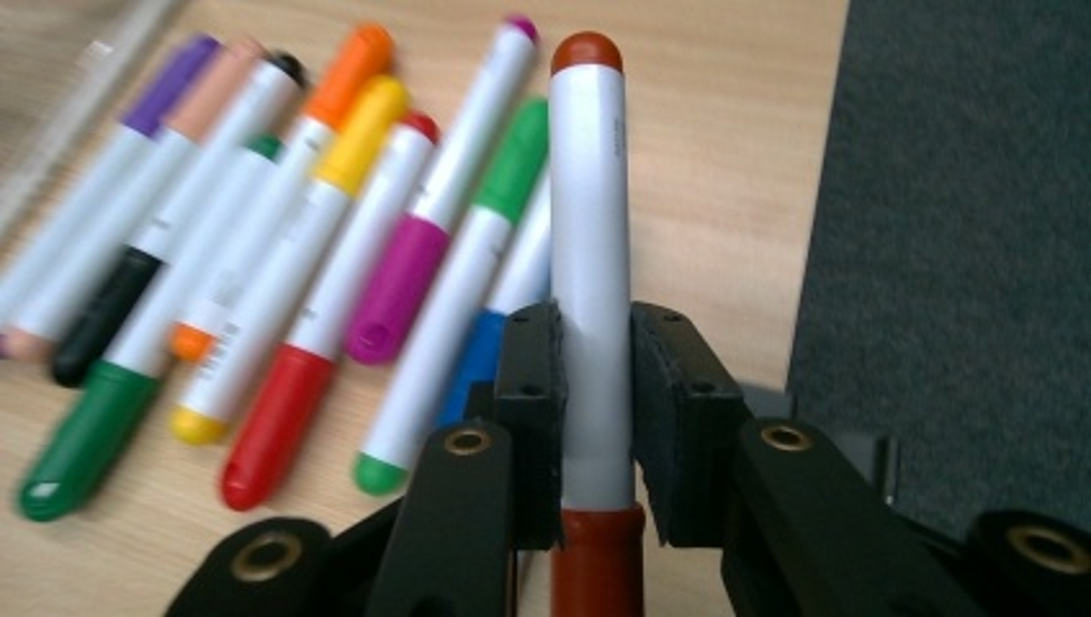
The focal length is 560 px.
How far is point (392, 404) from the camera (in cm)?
15.8
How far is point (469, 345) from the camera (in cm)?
16.6
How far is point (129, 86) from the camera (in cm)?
22.4
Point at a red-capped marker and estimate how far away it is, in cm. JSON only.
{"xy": [304, 363], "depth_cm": 16.4}
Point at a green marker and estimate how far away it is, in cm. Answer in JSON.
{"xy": [410, 404], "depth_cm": 15.8}
